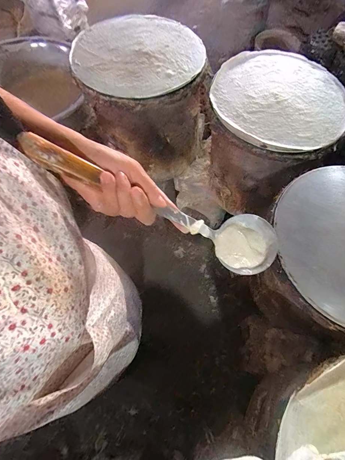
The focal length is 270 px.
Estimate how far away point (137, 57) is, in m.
0.827
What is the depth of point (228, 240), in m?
0.344
